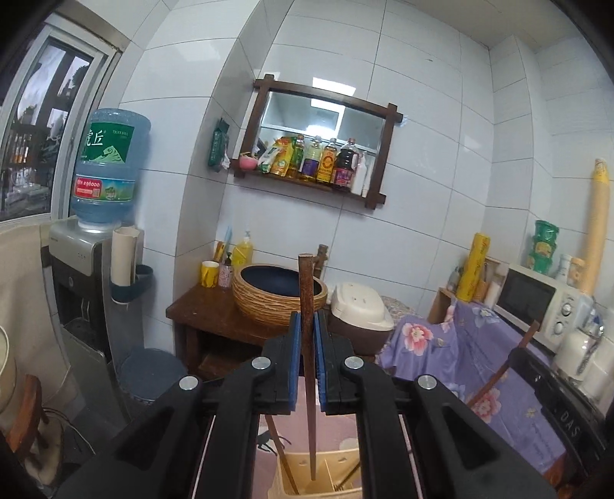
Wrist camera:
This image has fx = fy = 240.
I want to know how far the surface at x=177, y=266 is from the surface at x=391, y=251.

100.7 centimeters

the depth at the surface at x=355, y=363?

7.7 centimeters

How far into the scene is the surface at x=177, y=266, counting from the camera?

80.1 centimeters

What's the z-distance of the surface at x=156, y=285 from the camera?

78.6 centimeters

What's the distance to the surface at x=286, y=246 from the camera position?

116.8 centimeters

